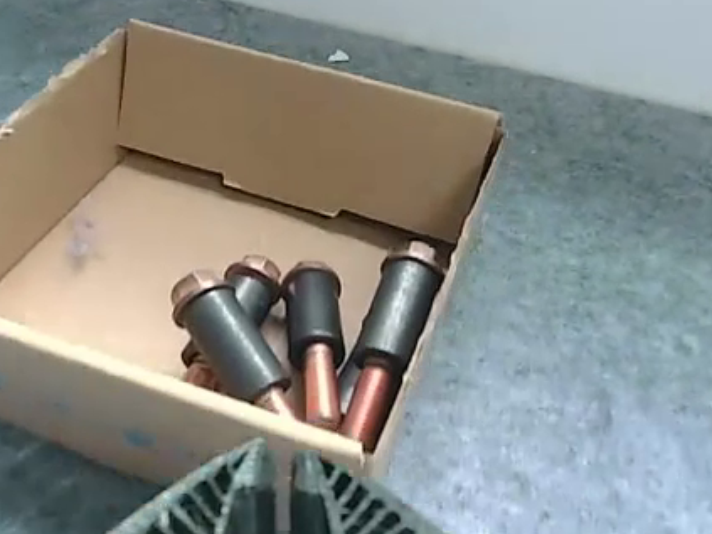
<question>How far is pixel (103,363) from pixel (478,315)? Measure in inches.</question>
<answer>5.5 inches</answer>
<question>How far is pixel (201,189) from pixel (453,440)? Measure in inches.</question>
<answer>5.7 inches</answer>
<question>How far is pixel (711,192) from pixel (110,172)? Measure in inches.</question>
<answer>10.1 inches</answer>
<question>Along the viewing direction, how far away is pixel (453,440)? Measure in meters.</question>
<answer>0.234 meters</answer>
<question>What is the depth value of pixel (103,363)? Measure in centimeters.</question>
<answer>18.0 centimeters</answer>
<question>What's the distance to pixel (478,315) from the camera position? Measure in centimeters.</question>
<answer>27.4 centimeters</answer>
